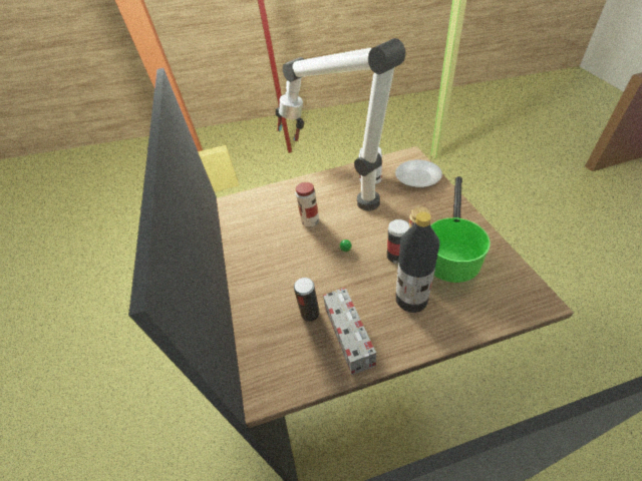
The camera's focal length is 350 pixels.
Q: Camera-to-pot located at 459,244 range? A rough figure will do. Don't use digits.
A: one thousand eighty-six millimetres
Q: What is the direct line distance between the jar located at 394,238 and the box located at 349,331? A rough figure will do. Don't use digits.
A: two hundred ninety-seven millimetres
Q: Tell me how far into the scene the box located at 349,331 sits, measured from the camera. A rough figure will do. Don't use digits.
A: eight hundred forty-five millimetres
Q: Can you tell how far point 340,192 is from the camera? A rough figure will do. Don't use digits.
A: one thousand three hundred twenty-four millimetres
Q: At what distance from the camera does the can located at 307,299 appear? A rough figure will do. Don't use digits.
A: eight hundred seventy-six millimetres
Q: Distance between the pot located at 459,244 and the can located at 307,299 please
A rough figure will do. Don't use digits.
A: five hundred twenty-seven millimetres
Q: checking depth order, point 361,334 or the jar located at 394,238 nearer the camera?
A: point 361,334
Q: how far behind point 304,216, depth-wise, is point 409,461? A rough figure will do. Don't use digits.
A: two hundred forty millimetres
